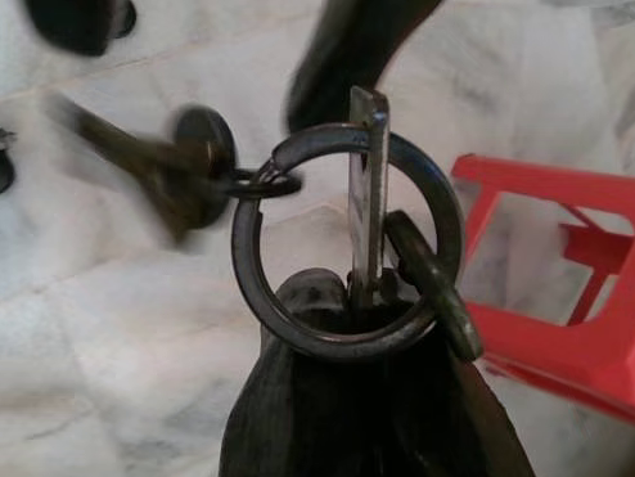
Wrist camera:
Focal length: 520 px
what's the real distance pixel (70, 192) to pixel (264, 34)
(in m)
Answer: 0.369
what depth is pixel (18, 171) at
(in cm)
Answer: 69.7
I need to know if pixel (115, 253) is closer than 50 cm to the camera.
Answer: no
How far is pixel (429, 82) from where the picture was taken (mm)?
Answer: 925
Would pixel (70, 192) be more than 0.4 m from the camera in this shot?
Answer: yes
